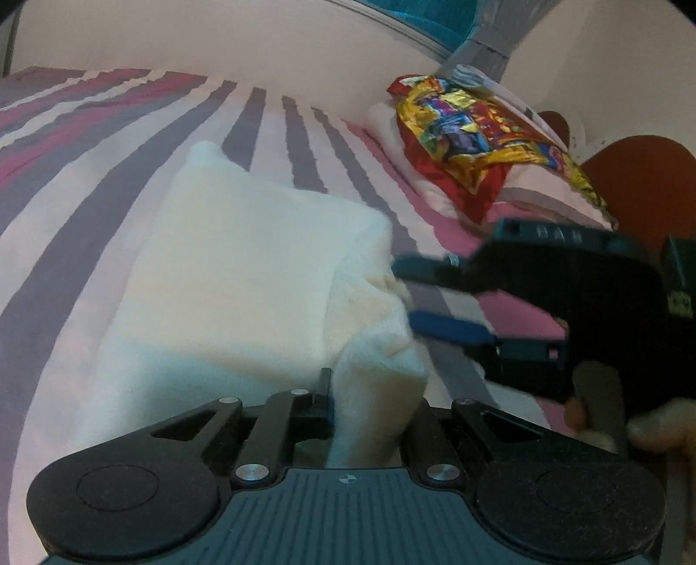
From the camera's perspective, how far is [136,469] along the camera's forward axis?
54mm

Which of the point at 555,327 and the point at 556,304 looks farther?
the point at 555,327

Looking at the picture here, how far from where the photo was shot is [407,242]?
1.264ft

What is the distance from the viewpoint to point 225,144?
40.1 cm

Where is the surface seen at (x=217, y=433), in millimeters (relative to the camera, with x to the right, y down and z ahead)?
(-33, 34, 73)

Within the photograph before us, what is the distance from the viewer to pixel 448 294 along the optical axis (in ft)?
1.102

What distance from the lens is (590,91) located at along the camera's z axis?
32.83 inches

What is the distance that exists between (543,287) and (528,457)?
0.087 metres

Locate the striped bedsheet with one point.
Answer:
(87, 144)

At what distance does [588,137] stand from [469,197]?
824 mm

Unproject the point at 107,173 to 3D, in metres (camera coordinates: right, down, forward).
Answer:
(-0.240, -0.124, 0.239)

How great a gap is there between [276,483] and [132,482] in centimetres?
3.3

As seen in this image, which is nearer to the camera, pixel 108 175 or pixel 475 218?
pixel 108 175

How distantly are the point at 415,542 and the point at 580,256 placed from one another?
0.376 feet

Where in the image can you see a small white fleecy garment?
(244, 270)

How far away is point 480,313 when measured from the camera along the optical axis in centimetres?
33.8

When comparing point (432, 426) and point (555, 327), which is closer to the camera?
point (432, 426)

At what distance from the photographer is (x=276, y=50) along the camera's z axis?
807 mm

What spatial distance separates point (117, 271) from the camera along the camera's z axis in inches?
6.55
